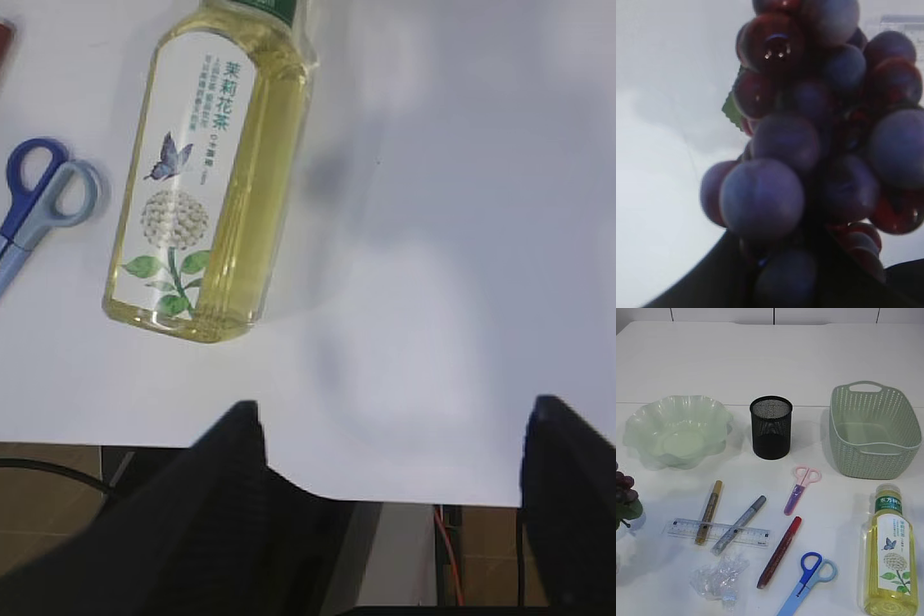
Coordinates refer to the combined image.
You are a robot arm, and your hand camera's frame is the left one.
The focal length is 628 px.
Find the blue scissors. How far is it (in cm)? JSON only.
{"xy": [34, 211], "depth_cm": 32.7}
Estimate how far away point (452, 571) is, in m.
0.959
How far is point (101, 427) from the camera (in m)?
0.338
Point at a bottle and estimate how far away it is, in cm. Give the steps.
Position in the image: (215, 166)
Endpoints: (134, 148), (289, 179)
Span in pixels = √((289 − 134)² + (179 − 148)²) = 158 px
Actual span ≈ 7.1 cm
Distance from the camera = focal length × actual span / span in pixels = 628 × 7.1 / 158 = 28.2 cm
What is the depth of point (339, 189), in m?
0.319
